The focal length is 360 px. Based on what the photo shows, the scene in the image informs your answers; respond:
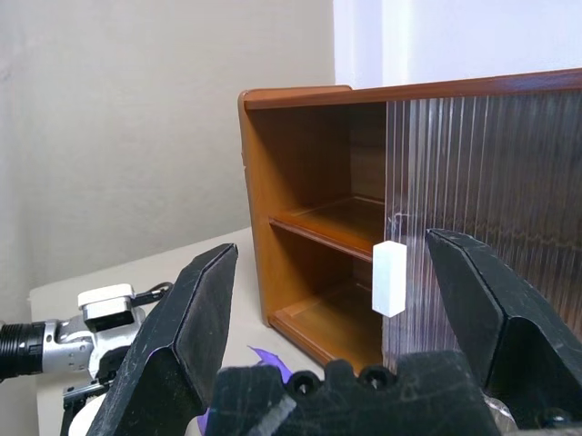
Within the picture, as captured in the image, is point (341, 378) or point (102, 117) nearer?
point (341, 378)

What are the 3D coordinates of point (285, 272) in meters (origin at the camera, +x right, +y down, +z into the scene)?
(-0.003, 0.075, 0.481)

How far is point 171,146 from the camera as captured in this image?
0.791 meters

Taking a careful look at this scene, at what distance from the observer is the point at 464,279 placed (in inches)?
3.29

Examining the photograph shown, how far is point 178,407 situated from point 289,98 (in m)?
0.311

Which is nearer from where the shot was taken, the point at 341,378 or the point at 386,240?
the point at 341,378

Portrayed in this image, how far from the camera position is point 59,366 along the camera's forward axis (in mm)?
365

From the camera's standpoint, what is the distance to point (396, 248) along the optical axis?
28.3 cm

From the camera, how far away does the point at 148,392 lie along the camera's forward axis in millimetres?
64

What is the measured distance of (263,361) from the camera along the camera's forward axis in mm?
401

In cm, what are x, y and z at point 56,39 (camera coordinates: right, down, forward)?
(-41.6, -31.7, 63.8)

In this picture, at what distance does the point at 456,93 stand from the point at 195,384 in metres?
0.228

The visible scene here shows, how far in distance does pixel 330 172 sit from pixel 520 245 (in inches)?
11.64

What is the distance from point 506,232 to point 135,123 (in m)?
0.711

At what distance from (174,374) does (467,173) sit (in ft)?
0.789

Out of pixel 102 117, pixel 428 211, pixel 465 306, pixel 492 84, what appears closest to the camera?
pixel 465 306

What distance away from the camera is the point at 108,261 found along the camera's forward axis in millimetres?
769

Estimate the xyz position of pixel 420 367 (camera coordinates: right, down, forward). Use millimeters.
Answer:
(23, 26, 62)

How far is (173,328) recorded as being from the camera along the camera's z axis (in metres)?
0.071

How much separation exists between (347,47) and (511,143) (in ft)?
2.484

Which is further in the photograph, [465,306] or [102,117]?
[102,117]

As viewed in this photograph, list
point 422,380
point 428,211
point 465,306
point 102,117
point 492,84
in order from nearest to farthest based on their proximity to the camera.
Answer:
1. point 422,380
2. point 465,306
3. point 492,84
4. point 428,211
5. point 102,117

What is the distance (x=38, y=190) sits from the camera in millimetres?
674
